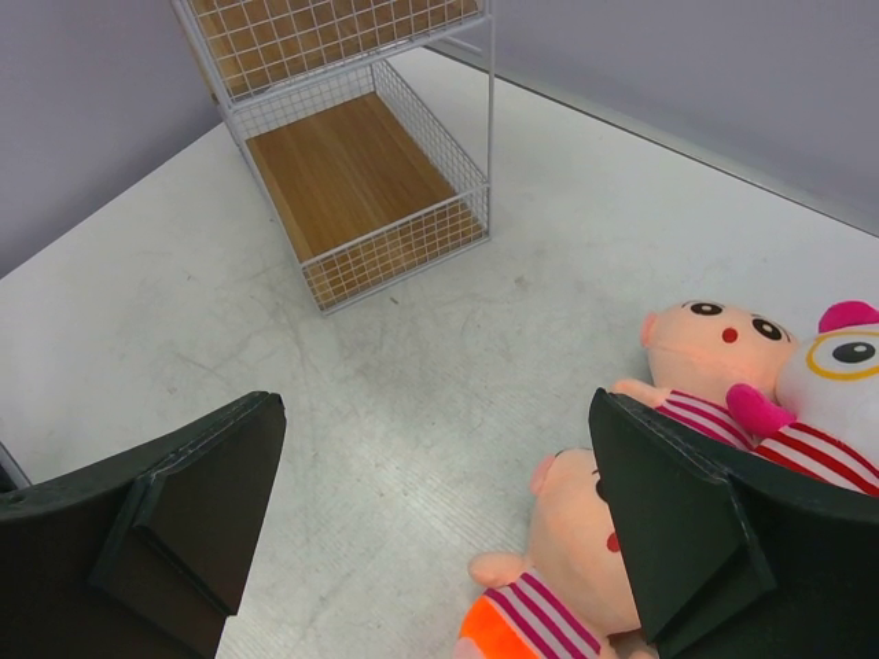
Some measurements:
If this image were rotated 180 degrees, which side of the gripper would the white-headed toy at (x=822, y=431) be on, right or left? Answer: left
Which border of the image, left or right, is nearer to the wooden board at (x=264, y=41)? Answer: left
